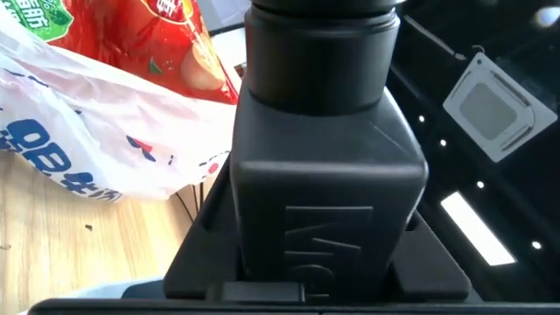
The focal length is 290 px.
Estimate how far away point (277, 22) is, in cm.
5.6
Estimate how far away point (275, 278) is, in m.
0.073
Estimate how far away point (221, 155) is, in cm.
24.0
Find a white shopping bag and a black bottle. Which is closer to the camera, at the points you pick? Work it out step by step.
White shopping bag: at (117, 136), depth ≈ 17.4 cm
Black bottle: at (329, 167), depth ≈ 5.4 cm
Depths: 5.4 < 17.4
Closer to the camera: black bottle
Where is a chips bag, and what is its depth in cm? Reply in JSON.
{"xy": [144, 35], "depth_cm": 20.1}
